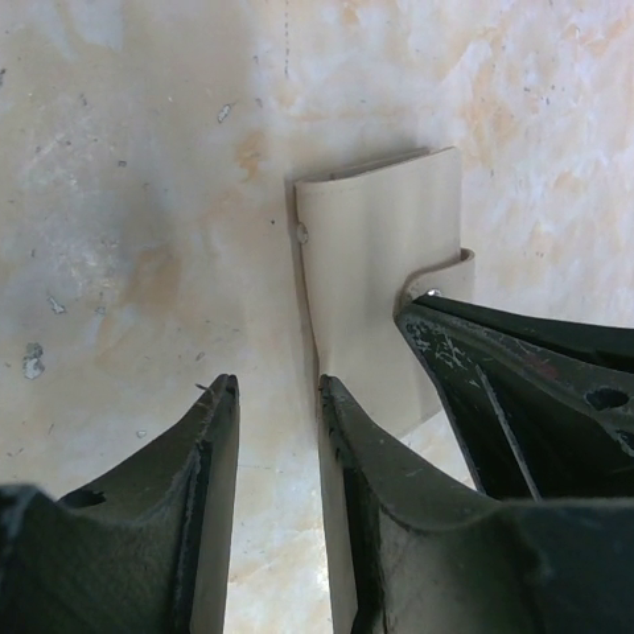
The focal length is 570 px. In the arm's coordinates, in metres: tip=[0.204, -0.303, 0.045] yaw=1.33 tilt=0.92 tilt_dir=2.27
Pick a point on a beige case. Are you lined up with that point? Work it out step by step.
Beige case: pixel (386, 254)
Spot straight below the gripper: (206, 363)
Gap right in the image ≈ 0.061 m
Gap up in the image ≈ 0.032 m
Image right, in the arm's axes = (cos(yaw), sin(yaw)) = (cos(1.33), sin(1.33)) = (0.238, 0.971)
Image up, in the arm's axes = (-sin(yaw), cos(yaw)) = (-0.971, 0.238)
Move = gap right × image right + gap up × image up = 0.061 × (0.238, 0.971) + 0.032 × (-0.971, 0.238) = (-0.017, 0.067) m
Goal = tip + move = (0.204, -0.303) + (-0.017, 0.067) = (0.187, -0.236) m
Length of the move = √((-0.017)² + 0.067²) = 0.069 m
Lined up (within 0.02 m)? 0.069 ≥ 0.02, so no
